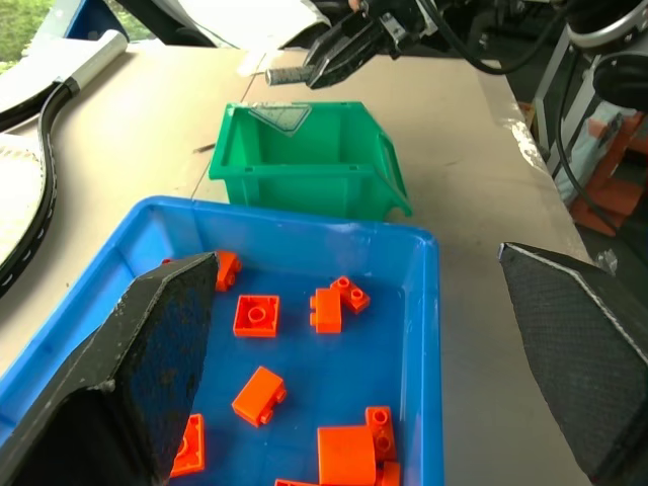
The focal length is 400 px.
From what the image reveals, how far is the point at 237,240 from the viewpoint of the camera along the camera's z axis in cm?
31.1

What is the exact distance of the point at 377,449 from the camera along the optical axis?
0.225 m

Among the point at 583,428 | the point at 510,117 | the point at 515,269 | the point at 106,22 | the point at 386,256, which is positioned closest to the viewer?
the point at 583,428

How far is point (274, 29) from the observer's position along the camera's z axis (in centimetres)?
82.0

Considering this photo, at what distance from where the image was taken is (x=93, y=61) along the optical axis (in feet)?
1.862

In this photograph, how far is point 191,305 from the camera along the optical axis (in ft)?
0.266

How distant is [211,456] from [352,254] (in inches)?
6.30

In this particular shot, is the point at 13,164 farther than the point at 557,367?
Yes

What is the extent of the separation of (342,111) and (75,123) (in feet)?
1.156

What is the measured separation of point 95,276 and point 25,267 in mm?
124

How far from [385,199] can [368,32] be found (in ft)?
0.434

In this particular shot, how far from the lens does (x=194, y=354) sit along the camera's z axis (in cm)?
8.2

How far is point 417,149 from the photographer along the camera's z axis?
456 millimetres

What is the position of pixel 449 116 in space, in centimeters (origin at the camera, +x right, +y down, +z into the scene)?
(15.6, -16.2, 50.5)

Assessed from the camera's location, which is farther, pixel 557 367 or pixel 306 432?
pixel 306 432

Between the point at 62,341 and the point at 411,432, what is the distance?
207mm

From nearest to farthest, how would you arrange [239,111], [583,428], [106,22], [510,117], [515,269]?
[583,428], [515,269], [239,111], [510,117], [106,22]

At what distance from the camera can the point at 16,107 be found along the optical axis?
1.532ft

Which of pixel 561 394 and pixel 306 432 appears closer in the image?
pixel 561 394

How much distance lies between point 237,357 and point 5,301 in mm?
196

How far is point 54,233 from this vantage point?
360 mm

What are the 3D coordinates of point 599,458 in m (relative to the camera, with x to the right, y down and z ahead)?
(0.044, 0.035, 0.064)

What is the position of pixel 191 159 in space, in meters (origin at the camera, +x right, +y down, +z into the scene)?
(-0.147, -0.094, 0.436)
